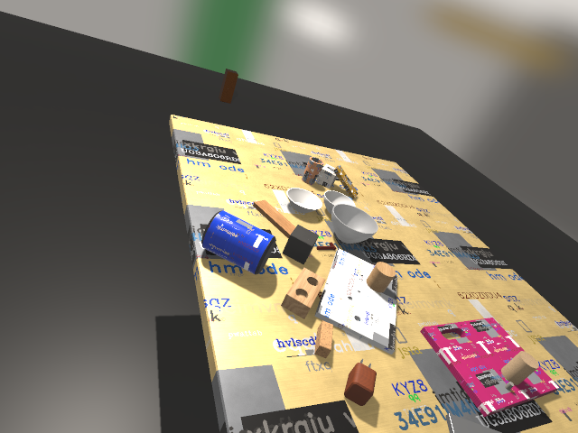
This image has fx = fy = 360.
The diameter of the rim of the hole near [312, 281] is 21 mm.
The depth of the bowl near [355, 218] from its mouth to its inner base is 54 mm.
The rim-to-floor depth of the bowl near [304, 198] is 27 mm.
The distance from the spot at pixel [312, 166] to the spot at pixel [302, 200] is 130 mm.
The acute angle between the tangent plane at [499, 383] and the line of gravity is 90 deg.
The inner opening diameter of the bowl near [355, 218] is 106 mm.
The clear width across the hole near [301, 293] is 22 mm.
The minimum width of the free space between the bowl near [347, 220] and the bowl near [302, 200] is 35 mm.
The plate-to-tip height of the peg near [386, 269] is 43 mm.
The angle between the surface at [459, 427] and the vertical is 90 deg.
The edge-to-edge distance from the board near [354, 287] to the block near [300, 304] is 5 mm.
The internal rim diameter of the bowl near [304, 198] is 86 mm.
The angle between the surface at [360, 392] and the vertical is 1 deg.
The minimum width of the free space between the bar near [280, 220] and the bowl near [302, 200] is 46 mm.
